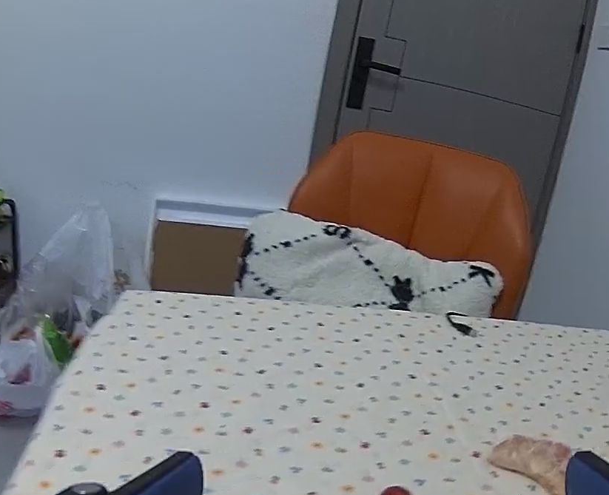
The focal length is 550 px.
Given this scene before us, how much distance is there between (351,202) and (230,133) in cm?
80.8

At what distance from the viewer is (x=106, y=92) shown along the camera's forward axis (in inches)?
66.97

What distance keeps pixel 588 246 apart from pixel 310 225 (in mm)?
1096

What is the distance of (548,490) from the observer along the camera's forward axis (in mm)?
357

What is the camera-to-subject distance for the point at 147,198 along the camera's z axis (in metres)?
1.822

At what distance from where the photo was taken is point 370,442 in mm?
403

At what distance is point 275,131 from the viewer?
1793 mm

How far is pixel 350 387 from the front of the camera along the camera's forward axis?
1.564 feet

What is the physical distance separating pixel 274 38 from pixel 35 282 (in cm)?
106.8

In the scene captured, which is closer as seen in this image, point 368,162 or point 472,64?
point 368,162

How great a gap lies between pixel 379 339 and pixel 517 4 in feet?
5.250

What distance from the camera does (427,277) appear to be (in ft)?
3.256

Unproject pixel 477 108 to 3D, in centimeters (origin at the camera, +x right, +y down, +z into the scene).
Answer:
(58.1, -49.5, 180.0)

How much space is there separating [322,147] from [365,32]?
16.06 inches

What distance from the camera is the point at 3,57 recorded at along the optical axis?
1615 millimetres

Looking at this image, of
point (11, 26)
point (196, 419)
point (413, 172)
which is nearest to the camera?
point (196, 419)

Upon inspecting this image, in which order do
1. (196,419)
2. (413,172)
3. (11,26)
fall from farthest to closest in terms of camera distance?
1. (11,26)
2. (413,172)
3. (196,419)

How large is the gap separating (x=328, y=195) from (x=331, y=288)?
0.210m

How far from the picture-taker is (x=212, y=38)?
1.677 m

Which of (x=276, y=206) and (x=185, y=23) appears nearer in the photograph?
(x=185, y=23)

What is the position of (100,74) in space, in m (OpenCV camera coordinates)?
(-0.684, -0.583, 1.678)

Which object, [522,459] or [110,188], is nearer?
[522,459]

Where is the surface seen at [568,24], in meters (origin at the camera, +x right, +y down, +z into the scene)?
(0.907, -0.843, 1.708)
